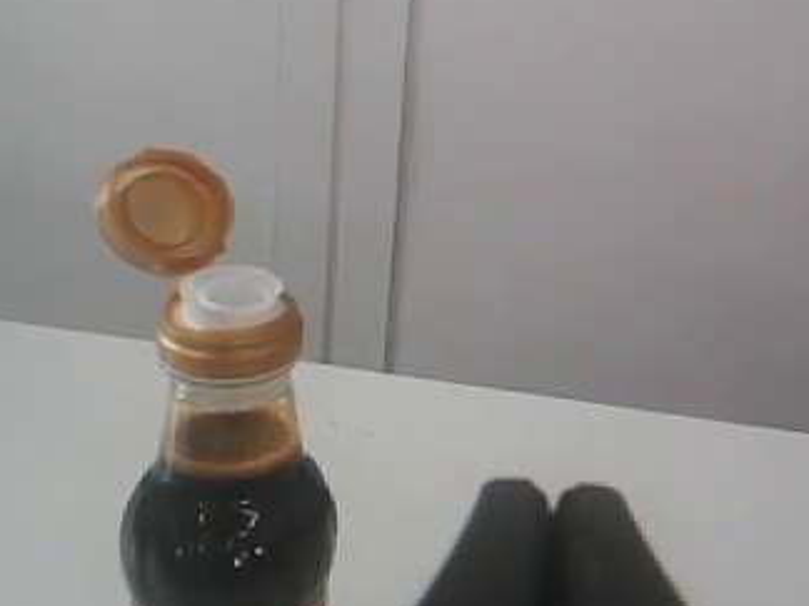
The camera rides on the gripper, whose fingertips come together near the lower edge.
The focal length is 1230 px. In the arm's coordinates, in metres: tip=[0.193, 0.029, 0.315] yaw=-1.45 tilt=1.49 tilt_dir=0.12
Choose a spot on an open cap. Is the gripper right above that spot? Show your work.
Open cap: at (166, 213)
Spot straight below the gripper: below the picture
Error right in the picture ≈ -0.110 m
Error up in the picture ≈ 0.247 m
Picture right, in the arm's axes = (cos(yaw), sin(yaw)) = (cos(-1.45), sin(-1.45)) = (0.121, -0.993)
Picture up, in the arm's axes = (-sin(yaw), cos(yaw)) = (0.993, 0.121)
Move = error right × picture right + error up × picture up = -0.110 × (0.121, -0.993) + 0.247 × (0.993, 0.121) = (0.232, 0.139) m
Target = tip + move = (0.193, 0.029) + (0.232, 0.139) = (0.425, 0.168) m
Length of the move = √(0.232² + 0.139²) = 0.270 m
Lined up (within 0.02 m)? 0.270 ≥ 0.02, so no
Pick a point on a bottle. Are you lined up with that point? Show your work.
Bottle: at (223, 579)
Spot straight below the gripper: below the picture
Error right in the picture ≈ -0.087 m
Error up in the picture ≈ 0.196 m
Picture right, in the arm's axes = (cos(yaw), sin(yaw)) = (cos(-1.45), sin(-1.45)) = (0.121, -0.993)
Picture up, in the arm's axes = (-sin(yaw), cos(yaw)) = (0.993, 0.121)
Move = error right × picture right + error up × picture up = -0.087 × (0.121, -0.993) + 0.196 × (0.993, 0.121) = (0.184, 0.110) m
Target = tip + move = (0.193, 0.029) + (0.184, 0.110) = (0.377, 0.139) m
Length of the move = √(0.184² + 0.110²) = 0.214 m
Lined up (within 0.02 m)? 0.214 ≥ 0.02, so no
